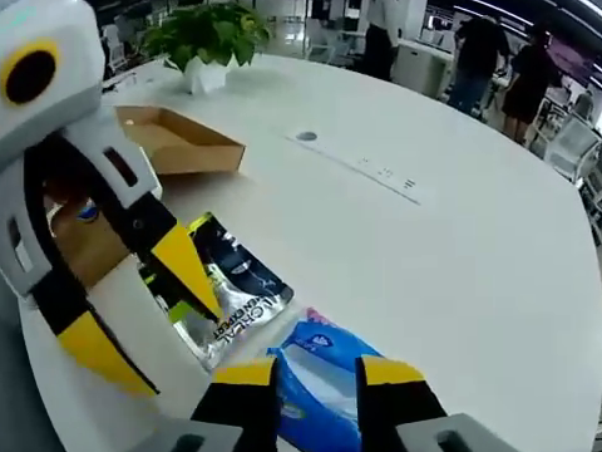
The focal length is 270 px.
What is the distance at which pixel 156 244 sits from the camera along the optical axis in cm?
10.7

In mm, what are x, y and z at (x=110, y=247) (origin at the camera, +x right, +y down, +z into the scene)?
(-231, 22, 260)

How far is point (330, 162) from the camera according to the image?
1.414ft

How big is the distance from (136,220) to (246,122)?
48.7 centimetres

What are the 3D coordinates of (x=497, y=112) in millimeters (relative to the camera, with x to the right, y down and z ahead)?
(1935, -1192, 1935)

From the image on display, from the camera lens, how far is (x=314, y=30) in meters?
2.879

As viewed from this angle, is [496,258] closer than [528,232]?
Yes

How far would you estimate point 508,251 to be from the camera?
309 mm

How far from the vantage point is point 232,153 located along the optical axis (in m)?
0.352

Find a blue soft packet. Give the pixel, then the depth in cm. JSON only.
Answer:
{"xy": [320, 389], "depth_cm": 14.8}

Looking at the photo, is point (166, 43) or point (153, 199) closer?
point (153, 199)

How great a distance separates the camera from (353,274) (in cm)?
28.2

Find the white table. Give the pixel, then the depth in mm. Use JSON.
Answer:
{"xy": [468, 273], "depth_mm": 284}

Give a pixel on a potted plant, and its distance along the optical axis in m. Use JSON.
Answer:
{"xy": [208, 30], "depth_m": 0.529}

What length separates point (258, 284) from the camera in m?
0.267

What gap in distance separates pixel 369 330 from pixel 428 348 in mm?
65

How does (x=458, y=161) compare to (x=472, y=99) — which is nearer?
(x=458, y=161)

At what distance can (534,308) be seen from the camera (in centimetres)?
24.0

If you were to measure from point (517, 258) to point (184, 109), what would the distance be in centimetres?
79.4

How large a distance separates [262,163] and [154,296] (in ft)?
0.872
